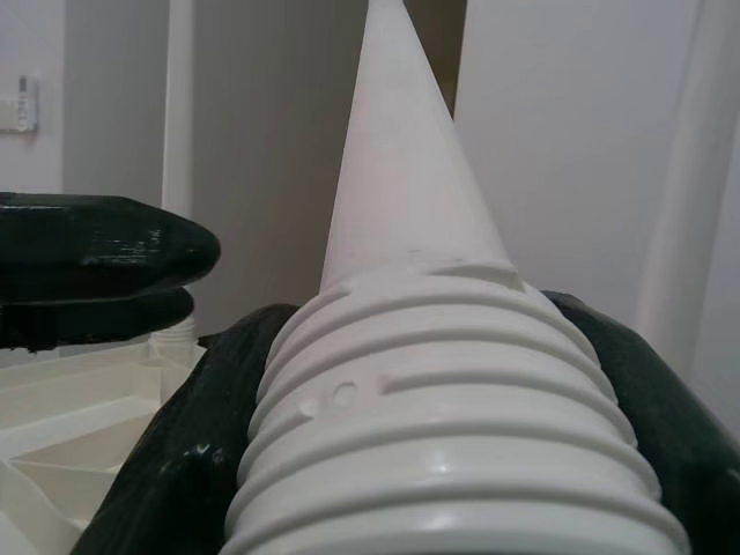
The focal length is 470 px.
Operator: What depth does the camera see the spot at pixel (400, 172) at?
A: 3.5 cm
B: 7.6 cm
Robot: B
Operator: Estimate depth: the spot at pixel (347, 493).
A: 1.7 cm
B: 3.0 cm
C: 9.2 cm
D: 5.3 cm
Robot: D
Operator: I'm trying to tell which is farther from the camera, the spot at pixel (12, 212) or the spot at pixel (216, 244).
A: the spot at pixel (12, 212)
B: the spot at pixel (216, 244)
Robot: B
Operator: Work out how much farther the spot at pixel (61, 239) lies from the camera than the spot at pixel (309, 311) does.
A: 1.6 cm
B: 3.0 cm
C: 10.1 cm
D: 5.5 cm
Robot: B
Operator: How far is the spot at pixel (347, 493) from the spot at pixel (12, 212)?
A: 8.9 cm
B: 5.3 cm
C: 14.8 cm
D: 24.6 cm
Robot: A
